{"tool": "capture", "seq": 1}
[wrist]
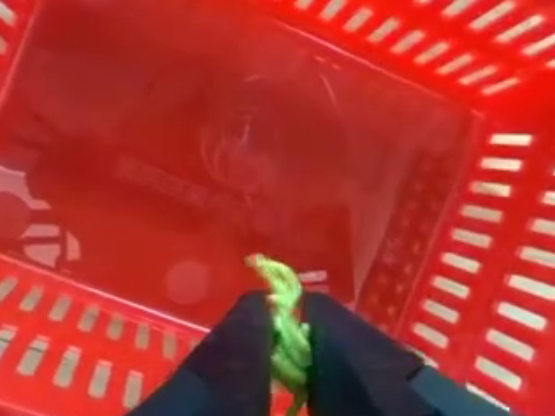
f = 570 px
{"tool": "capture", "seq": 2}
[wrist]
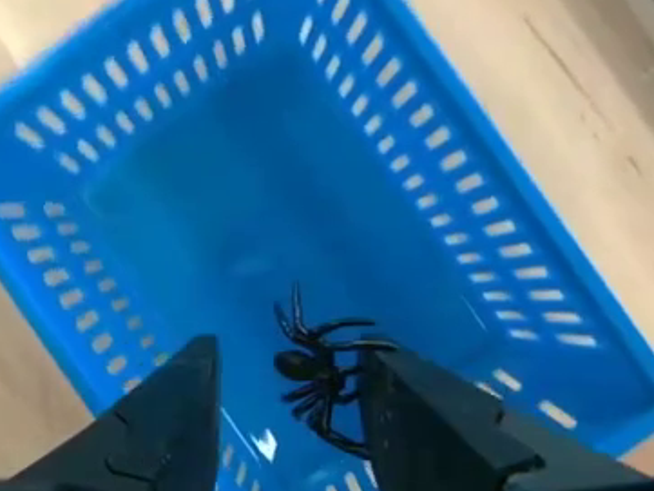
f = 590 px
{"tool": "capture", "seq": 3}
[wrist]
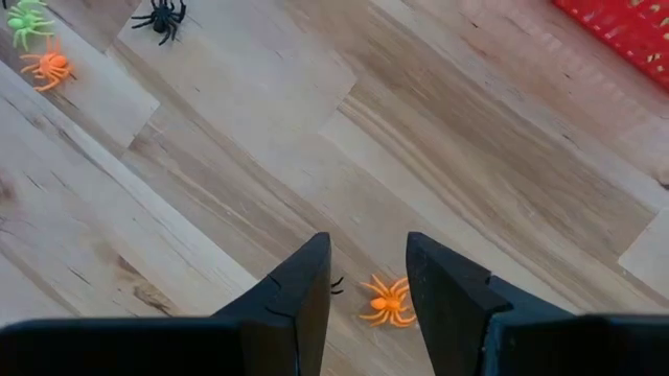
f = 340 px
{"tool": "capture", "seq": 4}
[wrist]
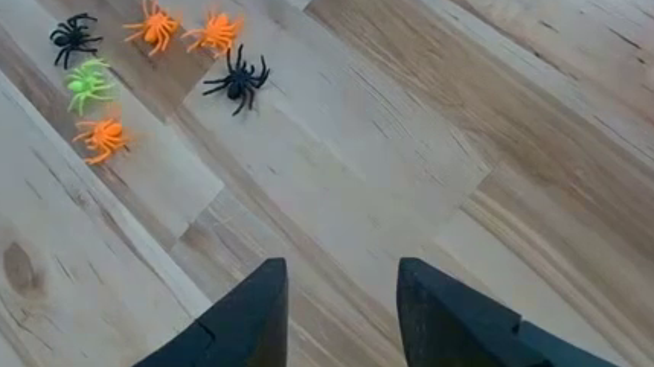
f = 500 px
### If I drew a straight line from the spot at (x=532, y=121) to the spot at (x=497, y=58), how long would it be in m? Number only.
0.032

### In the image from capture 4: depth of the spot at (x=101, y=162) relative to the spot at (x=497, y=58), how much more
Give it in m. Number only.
0.035

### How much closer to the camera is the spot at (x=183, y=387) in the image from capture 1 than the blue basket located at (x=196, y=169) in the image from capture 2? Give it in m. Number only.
0.121

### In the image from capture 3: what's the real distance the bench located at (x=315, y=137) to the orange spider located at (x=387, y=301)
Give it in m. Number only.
0.101

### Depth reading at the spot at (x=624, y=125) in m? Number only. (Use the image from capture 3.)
0.180

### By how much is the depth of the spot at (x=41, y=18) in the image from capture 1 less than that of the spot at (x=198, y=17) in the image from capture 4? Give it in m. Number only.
0.118

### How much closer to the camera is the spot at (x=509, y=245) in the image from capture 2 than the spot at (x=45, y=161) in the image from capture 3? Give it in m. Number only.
0.049

